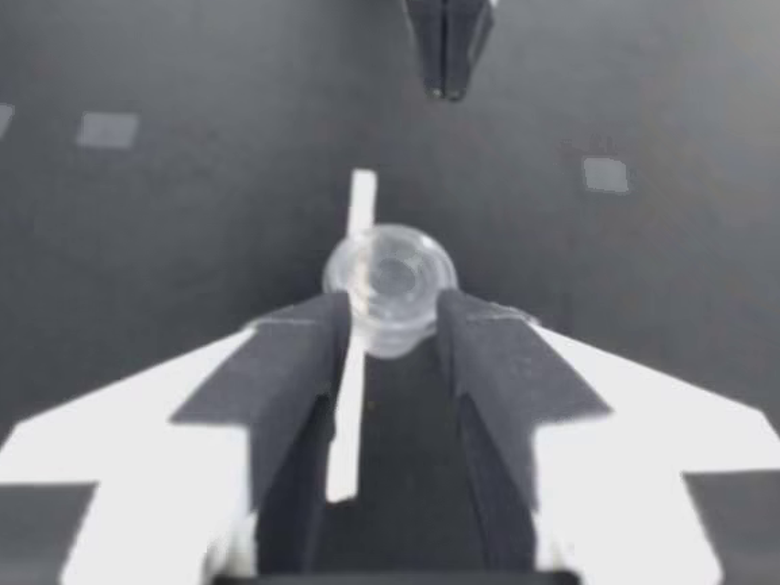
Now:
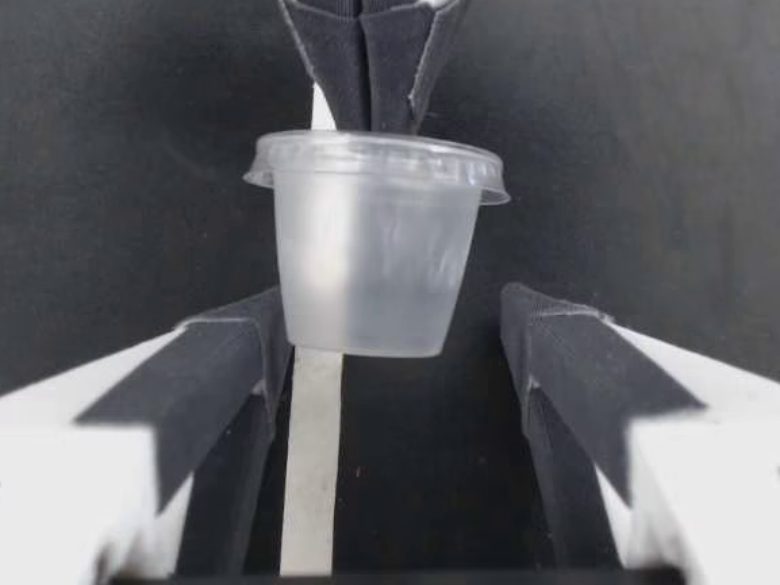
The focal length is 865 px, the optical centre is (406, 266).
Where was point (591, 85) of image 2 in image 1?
[495, 231]
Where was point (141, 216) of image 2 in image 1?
[259, 285]
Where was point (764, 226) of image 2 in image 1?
[585, 300]
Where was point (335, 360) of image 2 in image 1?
[359, 354]
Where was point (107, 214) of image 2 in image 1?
[242, 283]
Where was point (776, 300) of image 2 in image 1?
[591, 335]
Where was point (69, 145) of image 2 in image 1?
[223, 250]
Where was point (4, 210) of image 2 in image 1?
[189, 279]
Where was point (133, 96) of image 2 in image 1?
[255, 229]
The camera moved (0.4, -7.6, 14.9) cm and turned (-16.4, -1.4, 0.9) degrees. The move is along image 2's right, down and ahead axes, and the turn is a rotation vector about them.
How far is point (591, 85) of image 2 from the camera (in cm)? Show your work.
Same point in image 1: (495, 231)
Lens distortion: small
Without the rotation = (495, 231) rotated by (16.4, 1.4, -0.9) degrees = (519, -29)
Disparity in y = -29 − 85 = -114 px
Pixels from centre = -29 − 266 = -295 px
Depth = (focal length × move down − pixels from centre × move ahead) / disparity = (865 × (-7.6) − (-295) × 14.9) / (-114) = (-6574 − (-4395.5)) / (-114) = -2178.5 / (-114) = 19.1 cm
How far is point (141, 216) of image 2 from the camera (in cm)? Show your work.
Same point in image 1: (259, 285)
Lens distortion: small
Without the rotation = (259, 285) rotated by (16.4, 1.4, -0.9) degrees = (274, 35)
Disparity in y = 35 − 216 = -181 px
Pixels from centre = 35 − 266 = -231 px
Depth = (focal length × move down − pixels from centre × move ahead) / disparity = (865 × (-7.6) − (-231) × 14.9) / (-181) = (-6574 − (-3441.9)) / (-181) = -3132.1 / (-181) = 17.3 cm
